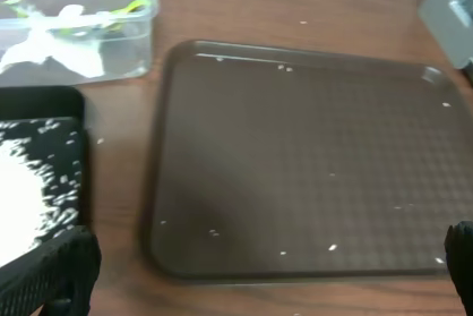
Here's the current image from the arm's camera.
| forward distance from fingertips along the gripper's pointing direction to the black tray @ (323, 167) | 27.3 cm |
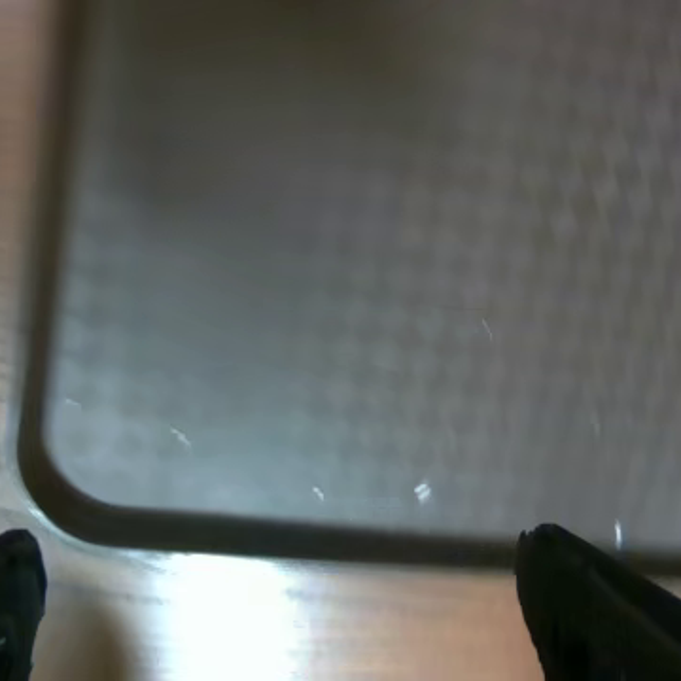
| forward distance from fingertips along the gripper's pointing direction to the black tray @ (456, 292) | 18.6 cm |
